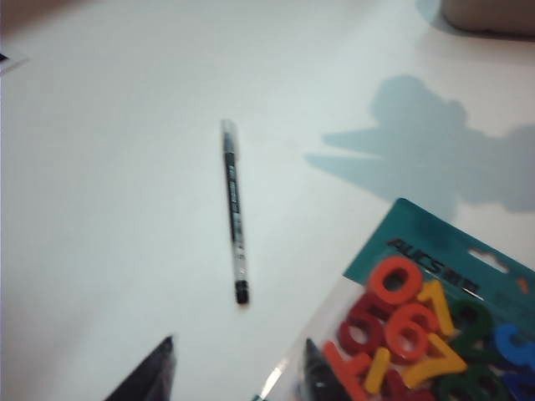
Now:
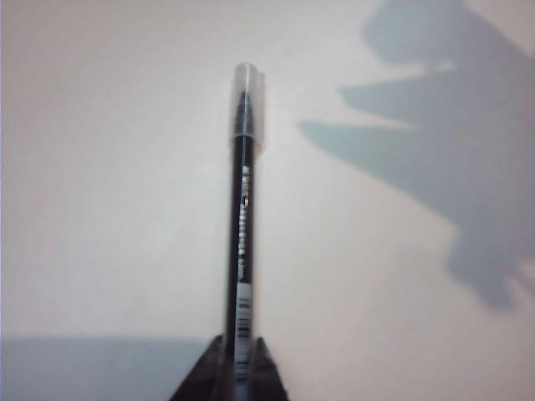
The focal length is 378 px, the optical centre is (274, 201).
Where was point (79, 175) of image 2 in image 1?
[150, 178]
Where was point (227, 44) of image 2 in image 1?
[217, 110]
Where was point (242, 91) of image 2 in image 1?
[225, 132]
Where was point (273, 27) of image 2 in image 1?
[242, 99]
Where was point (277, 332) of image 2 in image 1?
[248, 234]
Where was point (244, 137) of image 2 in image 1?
[229, 153]
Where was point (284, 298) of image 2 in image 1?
[251, 221]
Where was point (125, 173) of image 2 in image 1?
[172, 176]
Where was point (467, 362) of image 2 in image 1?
[336, 239]
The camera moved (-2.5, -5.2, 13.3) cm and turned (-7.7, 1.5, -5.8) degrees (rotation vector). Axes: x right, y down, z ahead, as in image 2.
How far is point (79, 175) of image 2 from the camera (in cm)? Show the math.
Match in image 1: (150, 178)
Lens distortion: small
With the camera's turn undone = (150, 178) rotated by (7.7, -1.5, 5.8) degrees = (142, 113)
Disparity in x = 142 - 79 = 63 px
Pixels from centre = 142 - 274 = -132 px
Depth = (focal length * move right - pixels from centre * move ahead) / disparity = (378 * (-2.5) - (-132) * 13.3) / 63 = (-945 - (-1755.6)) / 63 = 810.6 / 63 = 12.9 cm
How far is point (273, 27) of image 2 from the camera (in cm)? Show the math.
Match in image 1: (242, 99)
Lens distortion: small
With the camera's turn undone = (242, 99) rotated by (7.7, -1.5, 5.8) degrees = (244, 38)
Disparity in x = 244 - 273 = -29 px
Pixels from centre = 244 - 274 = -30 px
Depth = (focal length * move right - pixels from centre * move ahead) / disparity = (378 * (-2.5) - (-30) * 13.3) / (-29) = (-945 - (-399)) / (-29) = -546 / (-29) = 18.8 cm
